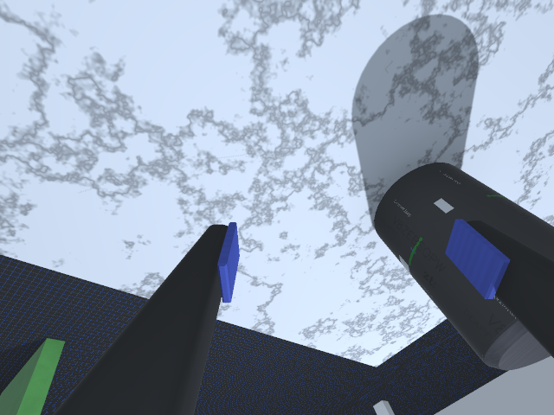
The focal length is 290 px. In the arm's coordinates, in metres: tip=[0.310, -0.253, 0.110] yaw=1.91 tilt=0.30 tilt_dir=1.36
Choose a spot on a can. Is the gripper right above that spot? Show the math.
Can: at (423, 241)
Where the gripper would land: (271, 130)
Gap right in the image ≈ 0.078 m
Gap up in the image ≈ -0.058 m
Image right, in the arm's axes = (cos(yaw), sin(yaw)) = (cos(1.91), sin(1.91)) = (-0.333, 0.943)
Image up, in the arm's axes = (-sin(yaw), cos(yaw)) = (-0.943, -0.333)
Move = gap right · image right + gap up · image up = 0.078 · (-0.333, 0.943) + (-0.058) · (-0.943, -0.333) = (0.029, 0.093) m
Target = tip + move = (0.310, -0.253) + (0.029, 0.093) = (0.339, -0.160) m
Length of the move = √(0.029² + 0.093²) = 0.097 m
Lined up (within 0.02 m)? 0.097 ≥ 0.02, so no
